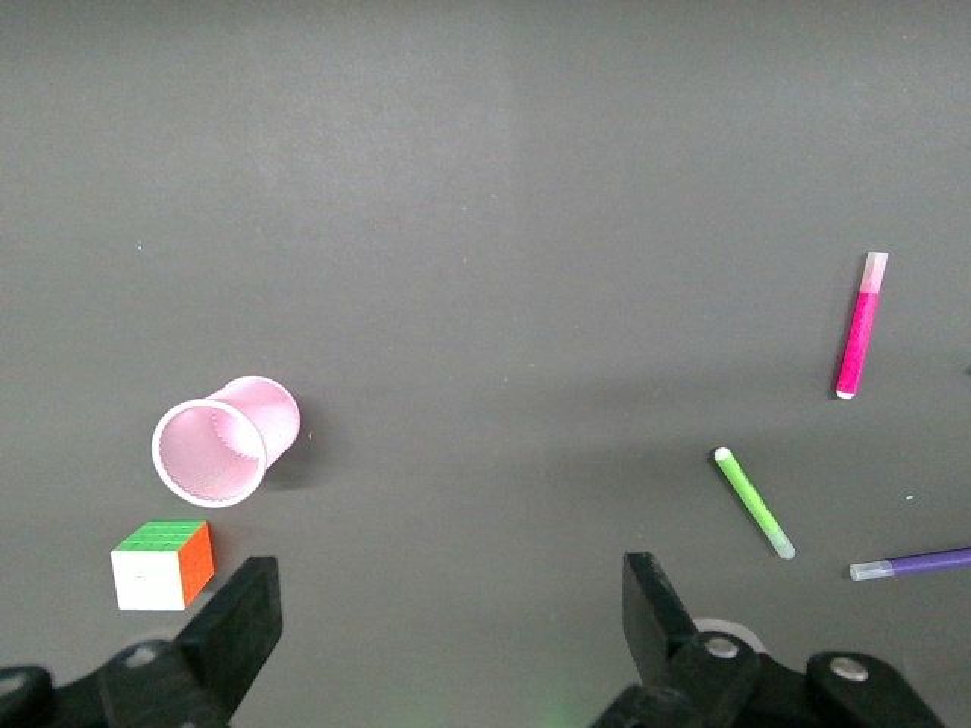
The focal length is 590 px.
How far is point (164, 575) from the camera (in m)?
0.527
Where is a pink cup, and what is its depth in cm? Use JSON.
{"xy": [226, 442], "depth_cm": 55.1}
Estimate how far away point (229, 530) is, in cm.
58.1
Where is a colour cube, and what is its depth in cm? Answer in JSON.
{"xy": [164, 563], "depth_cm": 52.4}
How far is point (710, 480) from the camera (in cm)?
56.2
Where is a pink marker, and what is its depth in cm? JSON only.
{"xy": [859, 326], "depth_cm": 51.8}
